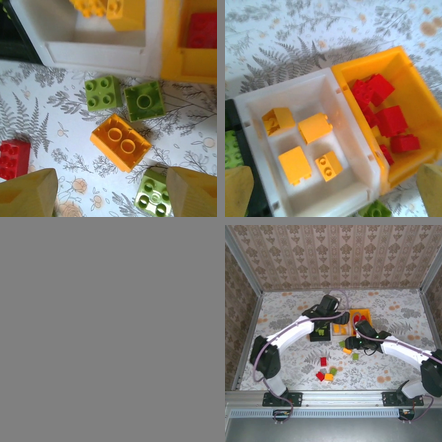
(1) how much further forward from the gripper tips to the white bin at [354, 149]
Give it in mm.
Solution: 111
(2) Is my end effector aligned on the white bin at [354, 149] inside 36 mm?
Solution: No.
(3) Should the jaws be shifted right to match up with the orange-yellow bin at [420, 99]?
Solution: Yes.
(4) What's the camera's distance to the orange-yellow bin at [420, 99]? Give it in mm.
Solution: 257
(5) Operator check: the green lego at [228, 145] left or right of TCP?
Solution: left
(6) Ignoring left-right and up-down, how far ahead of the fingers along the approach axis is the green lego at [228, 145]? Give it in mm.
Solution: 122
